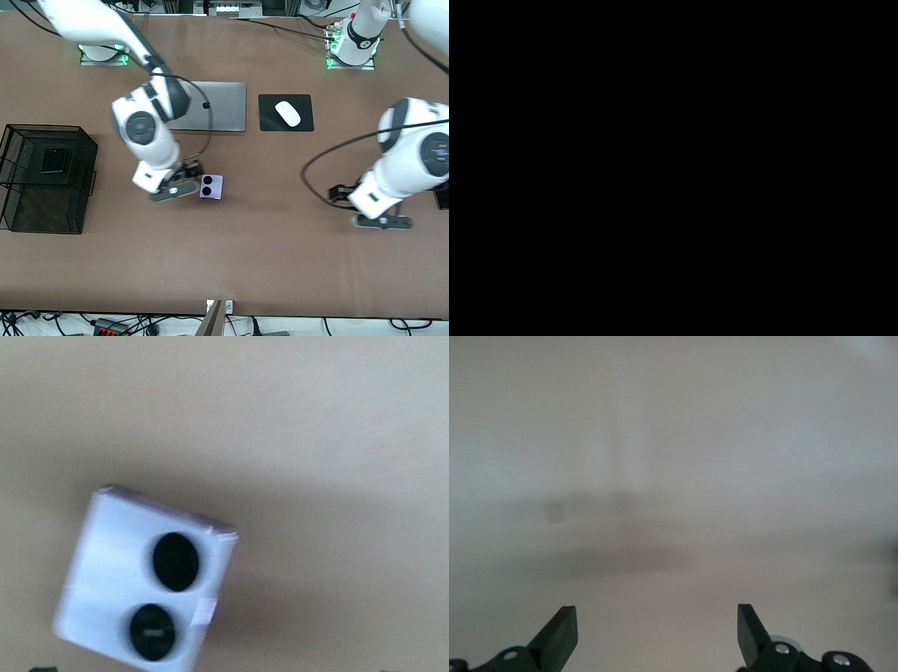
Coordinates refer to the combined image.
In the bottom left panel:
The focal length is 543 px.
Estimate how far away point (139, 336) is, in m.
0.29
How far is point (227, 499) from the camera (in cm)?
29.3
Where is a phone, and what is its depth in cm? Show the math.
Pixel: (144, 583)
Edges: (116, 660), (169, 508)
Size in pixels = √((169 - 116)² + (660 - 508)²) = 161 px
Real size ≈ 8.5 cm
Distance from the camera = focal length · real size / size in pixels = 543 · 8.5 / 161 = 28.7 cm
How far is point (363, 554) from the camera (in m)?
0.29
